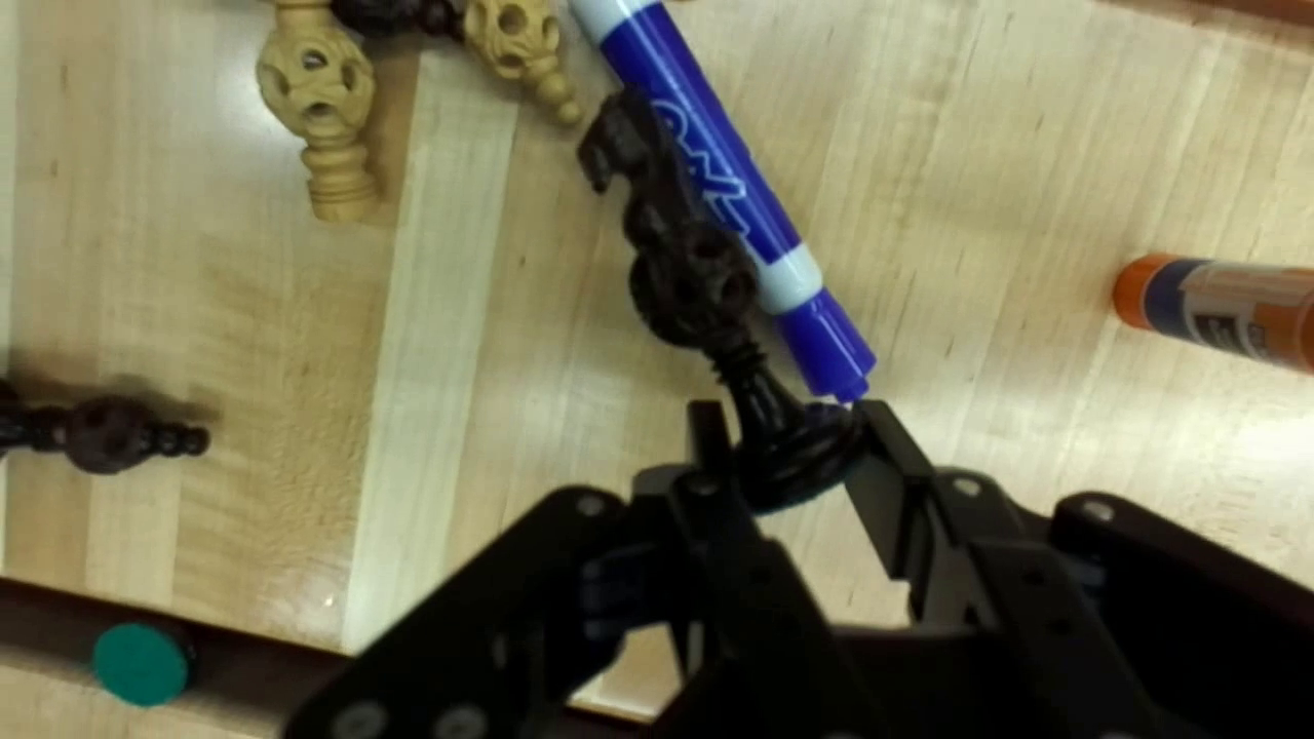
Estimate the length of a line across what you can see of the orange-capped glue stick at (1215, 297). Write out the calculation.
Real span ≈ 1.8 cm
Endpoints: (1211, 347), (1219, 261)
Span in the image = √((1219 - 1211)² + (347 - 261)²) = 86 px
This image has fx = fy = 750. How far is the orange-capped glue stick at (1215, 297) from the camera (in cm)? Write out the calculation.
Depth = focal length × real span / span in the image = 750 × 1.8 / 86 = 15.7 cm
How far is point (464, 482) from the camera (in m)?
0.211
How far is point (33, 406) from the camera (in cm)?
21.2
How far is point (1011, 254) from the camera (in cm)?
19.2
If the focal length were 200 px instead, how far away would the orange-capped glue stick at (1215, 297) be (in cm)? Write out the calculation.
Depth = focal length × real span / span in the image = 200 × 1.8 / 86 = 4.2 cm
